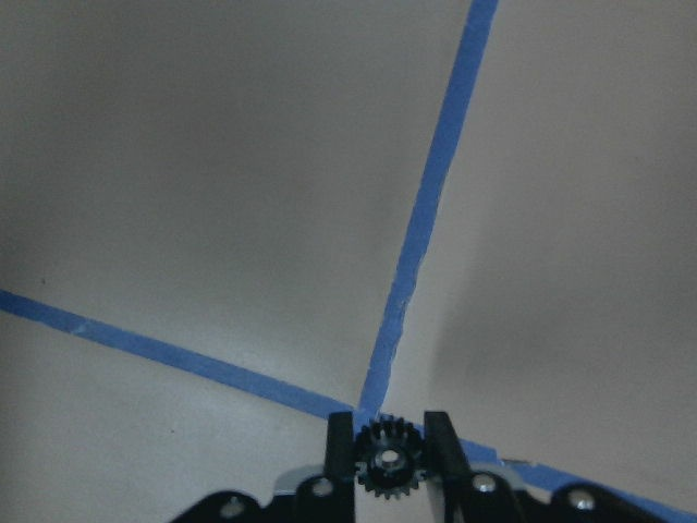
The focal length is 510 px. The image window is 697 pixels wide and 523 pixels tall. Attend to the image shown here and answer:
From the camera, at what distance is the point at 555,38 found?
19.3 cm

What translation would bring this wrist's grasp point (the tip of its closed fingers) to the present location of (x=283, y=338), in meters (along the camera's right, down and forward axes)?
(-0.041, -0.024, 0.061)

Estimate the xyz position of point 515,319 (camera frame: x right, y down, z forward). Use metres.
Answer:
(0.066, 0.023, 0.203)

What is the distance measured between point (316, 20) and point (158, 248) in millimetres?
120

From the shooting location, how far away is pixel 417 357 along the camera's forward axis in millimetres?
211

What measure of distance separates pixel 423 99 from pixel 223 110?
85 mm

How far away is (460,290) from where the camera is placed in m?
0.21

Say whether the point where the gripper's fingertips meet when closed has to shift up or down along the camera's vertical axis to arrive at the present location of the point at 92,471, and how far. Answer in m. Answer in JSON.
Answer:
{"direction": "down", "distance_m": 0.043}

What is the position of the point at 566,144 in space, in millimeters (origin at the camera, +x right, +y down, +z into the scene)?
(83, -45, 195)

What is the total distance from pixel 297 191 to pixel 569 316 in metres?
0.12

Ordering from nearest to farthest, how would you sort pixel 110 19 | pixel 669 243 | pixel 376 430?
pixel 376 430
pixel 669 243
pixel 110 19

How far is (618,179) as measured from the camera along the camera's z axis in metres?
0.19

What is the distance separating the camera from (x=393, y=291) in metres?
0.21

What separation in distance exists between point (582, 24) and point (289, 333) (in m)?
0.17

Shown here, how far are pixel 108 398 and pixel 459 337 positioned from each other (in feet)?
0.54

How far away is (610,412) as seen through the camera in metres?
0.20

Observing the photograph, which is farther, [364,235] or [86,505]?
[86,505]

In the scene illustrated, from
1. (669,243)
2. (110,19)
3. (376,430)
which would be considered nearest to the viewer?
(376,430)

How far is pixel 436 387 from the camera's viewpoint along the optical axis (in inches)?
8.29

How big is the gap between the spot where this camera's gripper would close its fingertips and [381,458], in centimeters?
1.1

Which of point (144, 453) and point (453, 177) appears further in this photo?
point (144, 453)

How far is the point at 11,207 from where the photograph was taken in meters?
0.24

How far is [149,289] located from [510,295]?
15.8cm

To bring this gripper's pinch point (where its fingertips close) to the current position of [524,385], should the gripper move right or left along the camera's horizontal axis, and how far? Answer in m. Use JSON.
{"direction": "right", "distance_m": 0.058}

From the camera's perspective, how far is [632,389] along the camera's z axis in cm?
19.7

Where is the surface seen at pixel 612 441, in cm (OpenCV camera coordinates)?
(10.4, 7.1, 20.0)

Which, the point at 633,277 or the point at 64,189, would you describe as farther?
the point at 64,189
